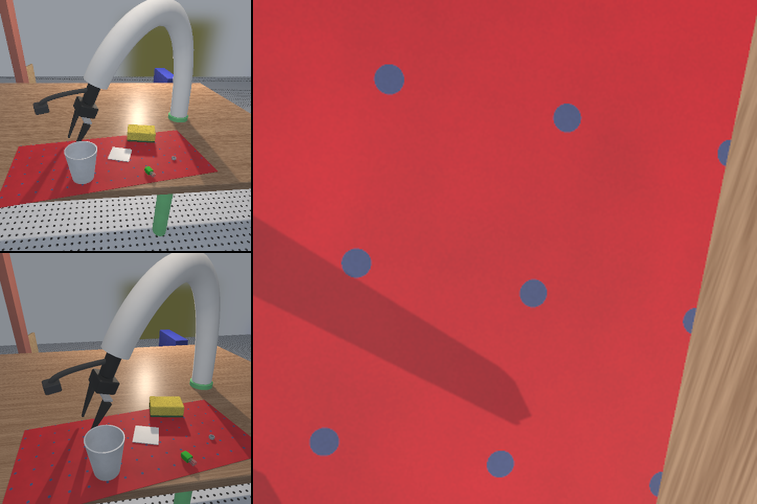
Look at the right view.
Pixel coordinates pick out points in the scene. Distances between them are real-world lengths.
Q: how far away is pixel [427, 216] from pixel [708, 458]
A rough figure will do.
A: 9 centimeters
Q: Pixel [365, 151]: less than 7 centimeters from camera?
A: No
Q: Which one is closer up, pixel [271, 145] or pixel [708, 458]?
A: Pixel [271, 145]
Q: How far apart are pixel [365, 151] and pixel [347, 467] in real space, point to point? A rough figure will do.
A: 7 centimeters
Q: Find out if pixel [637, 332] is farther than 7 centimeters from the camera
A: Yes
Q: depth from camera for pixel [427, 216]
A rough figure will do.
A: 15 centimeters
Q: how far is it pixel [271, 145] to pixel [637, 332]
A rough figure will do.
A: 9 centimeters
